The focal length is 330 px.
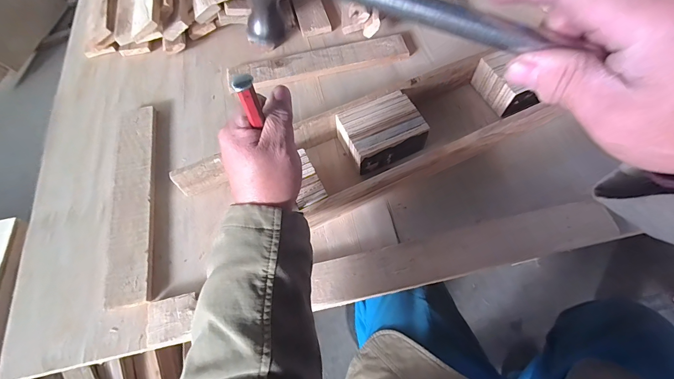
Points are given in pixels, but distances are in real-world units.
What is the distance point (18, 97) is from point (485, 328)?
2279 mm

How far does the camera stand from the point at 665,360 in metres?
0.546

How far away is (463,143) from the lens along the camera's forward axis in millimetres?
517

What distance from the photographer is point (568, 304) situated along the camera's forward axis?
1.025 metres

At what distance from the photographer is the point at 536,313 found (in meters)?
1.036

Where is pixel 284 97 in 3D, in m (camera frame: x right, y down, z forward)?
(-0.047, -0.084, 0.300)

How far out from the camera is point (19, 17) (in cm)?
178.6

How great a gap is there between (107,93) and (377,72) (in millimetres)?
539

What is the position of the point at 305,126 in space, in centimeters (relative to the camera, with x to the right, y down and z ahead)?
(-5.0, -10.1, 52.6)

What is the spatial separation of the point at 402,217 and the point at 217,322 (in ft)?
1.044

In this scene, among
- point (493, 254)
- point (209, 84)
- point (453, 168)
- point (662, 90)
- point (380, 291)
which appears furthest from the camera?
point (209, 84)

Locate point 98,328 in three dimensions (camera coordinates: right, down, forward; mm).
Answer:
(-331, 192, 455)

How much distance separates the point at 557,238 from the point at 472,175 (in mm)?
155

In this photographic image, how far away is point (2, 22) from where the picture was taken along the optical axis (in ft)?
5.626

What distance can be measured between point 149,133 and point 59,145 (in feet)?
0.581

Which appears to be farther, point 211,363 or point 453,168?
point 453,168

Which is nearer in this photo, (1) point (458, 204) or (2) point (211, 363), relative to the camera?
(2) point (211, 363)

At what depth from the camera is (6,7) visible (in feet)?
5.714

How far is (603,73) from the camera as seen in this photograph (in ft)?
0.543

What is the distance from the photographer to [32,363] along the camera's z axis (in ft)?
1.443

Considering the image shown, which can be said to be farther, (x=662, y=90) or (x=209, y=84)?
(x=209, y=84)

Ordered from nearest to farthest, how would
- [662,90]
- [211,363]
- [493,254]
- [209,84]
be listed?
1. [662,90]
2. [211,363]
3. [493,254]
4. [209,84]

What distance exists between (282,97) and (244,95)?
0.167 feet
